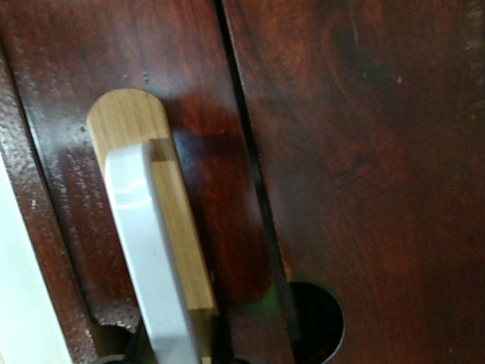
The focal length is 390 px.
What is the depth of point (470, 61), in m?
0.145
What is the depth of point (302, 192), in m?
0.152
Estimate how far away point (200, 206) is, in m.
0.153
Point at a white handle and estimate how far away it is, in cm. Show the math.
Position in the image: (133, 199)
Edge pixels: (135, 293), (179, 282)
Size in the image = √((179 - 135)² + (293 - 282)²) = 45 px
Physical size ≈ 1.5 cm
Depth = focal length × physical size / size in the image = 390 × 1.5 / 45 = 13.0 cm
